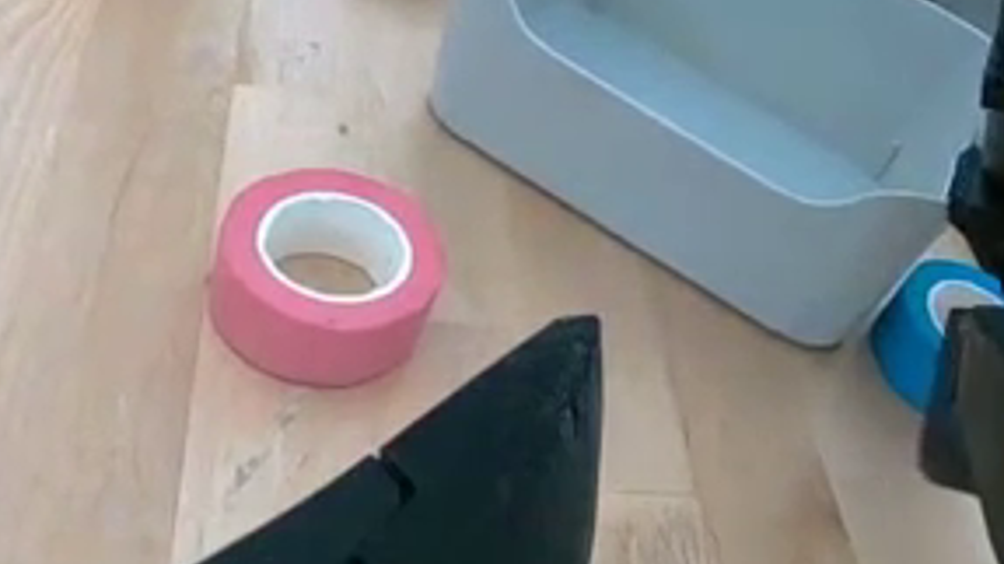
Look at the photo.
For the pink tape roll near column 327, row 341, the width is 61 mm.
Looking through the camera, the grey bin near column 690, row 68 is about 504 mm away.
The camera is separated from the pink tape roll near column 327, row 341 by 300 mm.
